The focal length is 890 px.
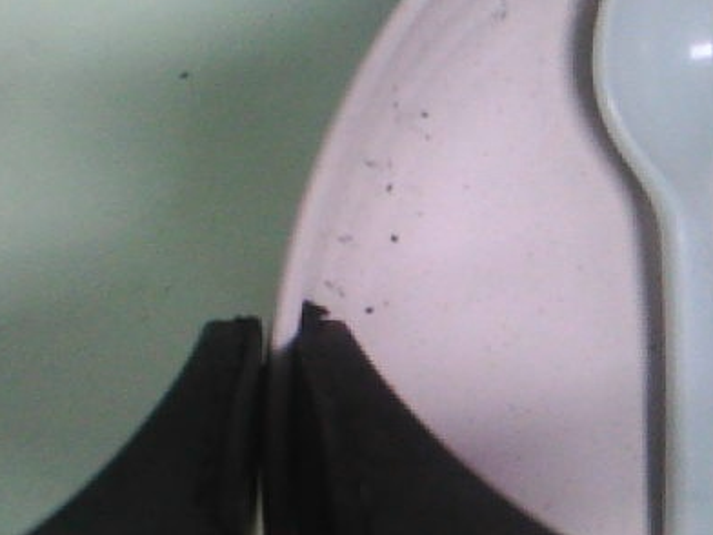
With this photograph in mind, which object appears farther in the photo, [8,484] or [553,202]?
[8,484]

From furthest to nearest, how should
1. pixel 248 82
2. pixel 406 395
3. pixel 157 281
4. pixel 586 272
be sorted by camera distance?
1. pixel 248 82
2. pixel 157 281
3. pixel 586 272
4. pixel 406 395

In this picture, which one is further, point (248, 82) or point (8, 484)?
point (248, 82)

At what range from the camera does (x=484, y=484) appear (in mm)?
83

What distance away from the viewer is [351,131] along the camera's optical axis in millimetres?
137

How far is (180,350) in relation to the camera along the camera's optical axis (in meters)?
0.231

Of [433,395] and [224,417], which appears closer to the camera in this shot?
[224,417]

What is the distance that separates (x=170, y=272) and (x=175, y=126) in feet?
0.134

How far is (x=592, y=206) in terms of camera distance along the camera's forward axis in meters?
0.178

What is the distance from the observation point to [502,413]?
0.167 m

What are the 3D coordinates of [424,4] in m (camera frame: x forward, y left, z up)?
(0.141, -0.011, 0.042)

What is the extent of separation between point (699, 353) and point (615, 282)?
0.023m

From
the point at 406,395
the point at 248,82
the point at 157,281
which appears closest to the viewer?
the point at 406,395

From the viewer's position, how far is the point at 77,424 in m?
0.216

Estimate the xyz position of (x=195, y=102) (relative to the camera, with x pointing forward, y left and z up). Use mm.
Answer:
(245, 45, 46)

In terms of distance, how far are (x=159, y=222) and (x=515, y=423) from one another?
4.38 inches

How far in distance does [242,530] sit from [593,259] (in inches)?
4.29

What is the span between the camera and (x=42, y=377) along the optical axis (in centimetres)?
21.4

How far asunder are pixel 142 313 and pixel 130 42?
76 millimetres

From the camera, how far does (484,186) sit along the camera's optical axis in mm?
164

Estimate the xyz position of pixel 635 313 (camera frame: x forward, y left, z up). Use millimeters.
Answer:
(184, -54, -9)

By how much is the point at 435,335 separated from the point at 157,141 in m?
0.114

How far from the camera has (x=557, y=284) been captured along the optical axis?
0.569 feet
